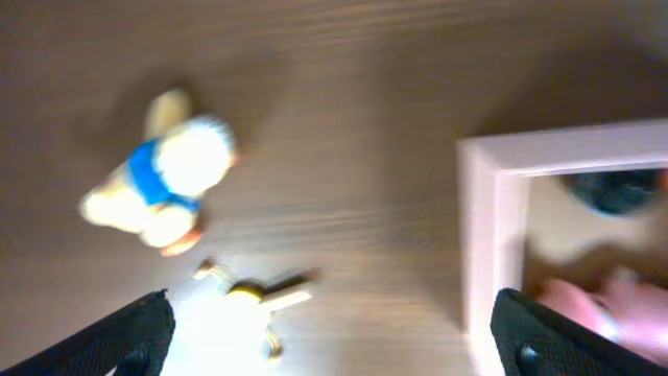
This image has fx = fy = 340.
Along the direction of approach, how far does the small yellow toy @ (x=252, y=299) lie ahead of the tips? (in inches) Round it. 7in
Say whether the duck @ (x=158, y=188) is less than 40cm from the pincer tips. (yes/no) Yes
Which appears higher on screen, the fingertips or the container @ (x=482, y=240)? The container @ (x=482, y=240)
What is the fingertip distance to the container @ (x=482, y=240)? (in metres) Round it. 0.22m
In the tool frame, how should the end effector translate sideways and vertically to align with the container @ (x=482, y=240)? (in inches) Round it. Right 5in / down 4in
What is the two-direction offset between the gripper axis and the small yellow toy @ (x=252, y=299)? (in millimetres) Left 80mm / down 167mm
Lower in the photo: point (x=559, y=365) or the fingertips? Point (x=559, y=365)
